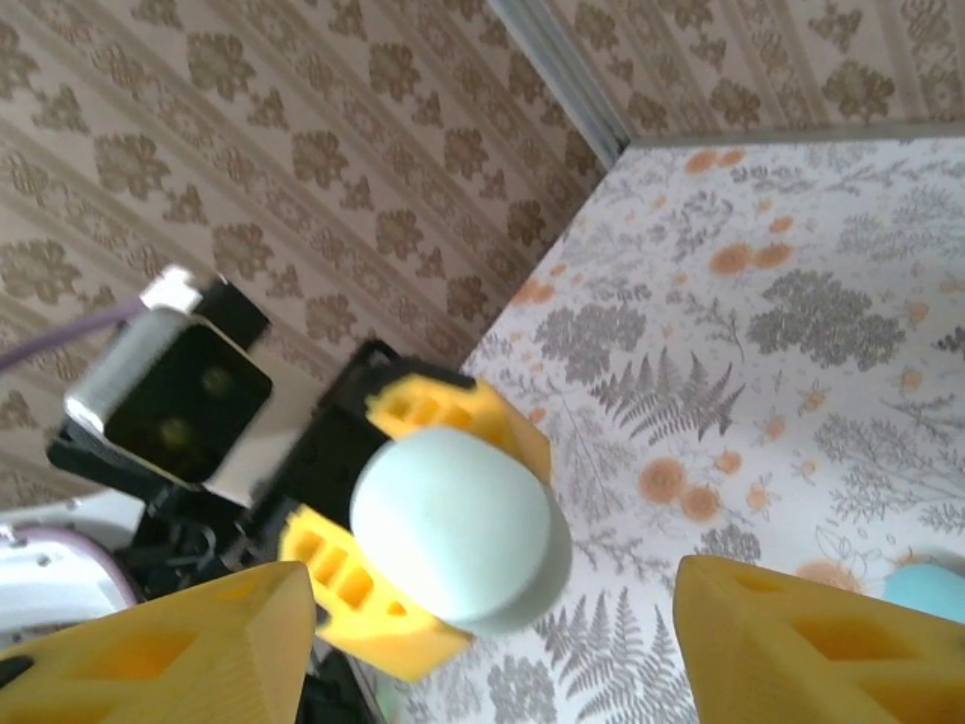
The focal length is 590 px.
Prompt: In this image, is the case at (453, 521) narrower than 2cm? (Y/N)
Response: N

